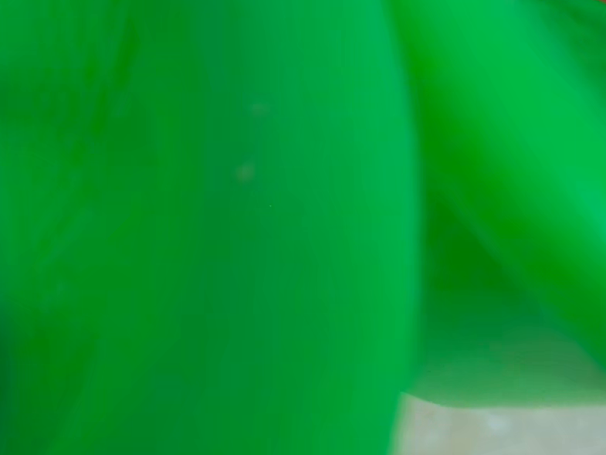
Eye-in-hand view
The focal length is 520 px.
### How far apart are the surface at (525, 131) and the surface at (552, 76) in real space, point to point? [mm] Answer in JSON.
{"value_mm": 6}

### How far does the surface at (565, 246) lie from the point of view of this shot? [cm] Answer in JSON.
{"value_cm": 4.6}

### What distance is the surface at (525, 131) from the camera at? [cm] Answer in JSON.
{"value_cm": 4.8}

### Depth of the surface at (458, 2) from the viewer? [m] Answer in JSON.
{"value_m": 0.051}

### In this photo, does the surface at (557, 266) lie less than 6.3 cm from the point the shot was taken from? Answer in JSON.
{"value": true}

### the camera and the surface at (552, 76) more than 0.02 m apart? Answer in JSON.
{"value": true}

